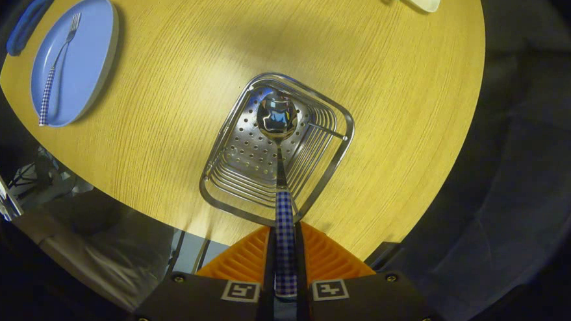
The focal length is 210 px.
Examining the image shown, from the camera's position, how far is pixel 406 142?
0.261m

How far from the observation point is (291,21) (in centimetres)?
19.4

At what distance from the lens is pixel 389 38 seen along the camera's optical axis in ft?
0.696

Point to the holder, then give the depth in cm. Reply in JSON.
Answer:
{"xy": [230, 187], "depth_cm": 24.8}

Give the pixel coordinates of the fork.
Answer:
(48, 89)

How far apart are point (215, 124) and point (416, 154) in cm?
27.5

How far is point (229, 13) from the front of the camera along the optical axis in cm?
18.2

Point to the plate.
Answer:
(90, 70)

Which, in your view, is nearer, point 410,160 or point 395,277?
point 395,277

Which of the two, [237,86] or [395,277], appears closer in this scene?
[395,277]

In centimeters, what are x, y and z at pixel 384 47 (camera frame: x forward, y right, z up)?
(21.6, 12.8, 16.4)

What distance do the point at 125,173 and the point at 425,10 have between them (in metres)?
0.514

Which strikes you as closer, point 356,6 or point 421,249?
point 356,6

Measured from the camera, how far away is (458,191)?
0.312 m

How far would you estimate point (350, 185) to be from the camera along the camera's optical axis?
268mm

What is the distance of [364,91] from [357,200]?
166mm

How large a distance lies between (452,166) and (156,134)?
45.1cm

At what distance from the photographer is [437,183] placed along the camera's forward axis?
0.969 ft

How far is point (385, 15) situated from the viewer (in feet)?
0.657

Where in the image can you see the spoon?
(278, 124)

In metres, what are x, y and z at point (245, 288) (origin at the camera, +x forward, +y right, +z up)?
(0.069, -0.015, -0.059)
